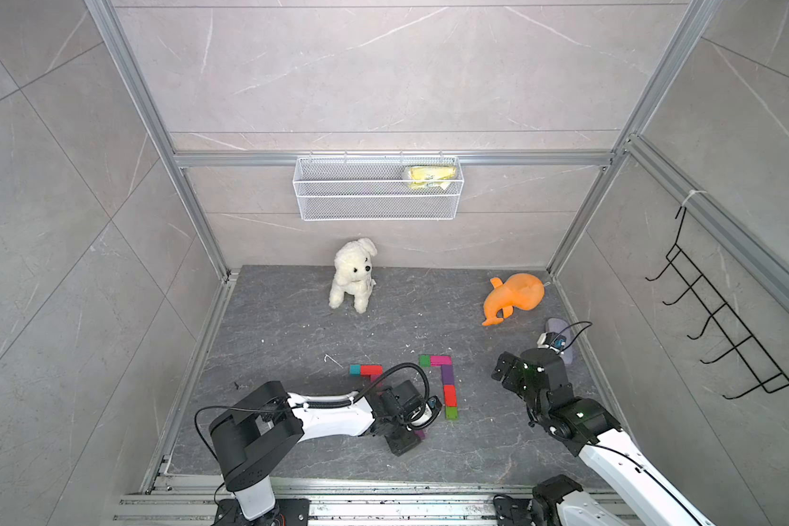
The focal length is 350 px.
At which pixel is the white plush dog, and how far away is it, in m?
(353, 268), 0.985 m
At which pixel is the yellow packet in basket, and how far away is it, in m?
(422, 176), 0.866 m
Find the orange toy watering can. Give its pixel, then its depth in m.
(524, 291), 1.074 m
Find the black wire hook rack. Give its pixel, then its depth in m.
(768, 375), 0.598 m
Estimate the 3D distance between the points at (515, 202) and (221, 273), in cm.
101.9
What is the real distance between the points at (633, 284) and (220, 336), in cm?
118.2
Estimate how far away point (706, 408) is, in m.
0.720
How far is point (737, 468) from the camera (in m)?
0.654
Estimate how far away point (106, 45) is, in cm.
72.5
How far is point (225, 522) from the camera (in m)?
0.744
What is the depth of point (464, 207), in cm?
105.4
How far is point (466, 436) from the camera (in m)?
0.866
